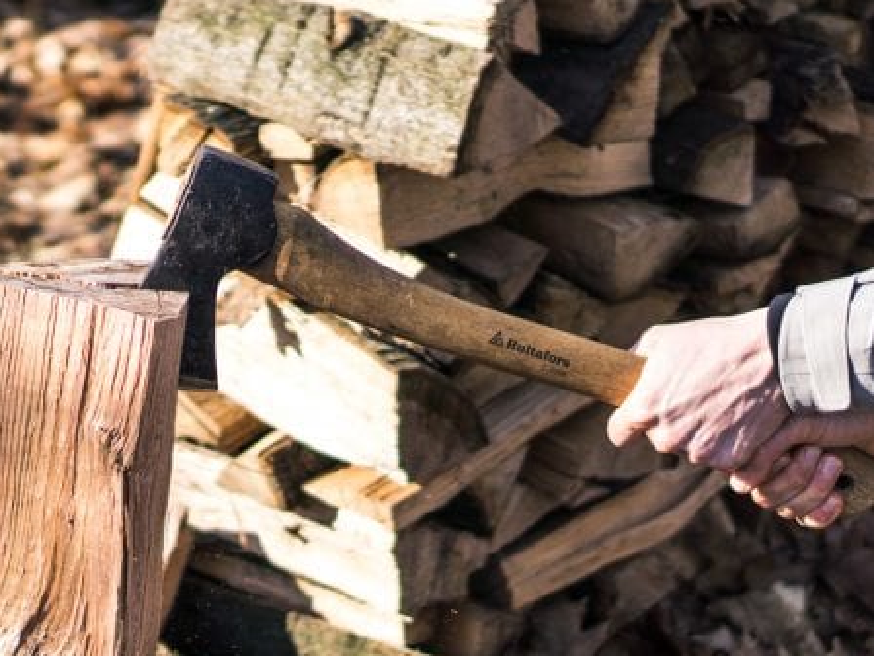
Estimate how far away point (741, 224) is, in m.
7.25
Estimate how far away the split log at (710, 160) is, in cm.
694.5
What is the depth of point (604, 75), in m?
6.38
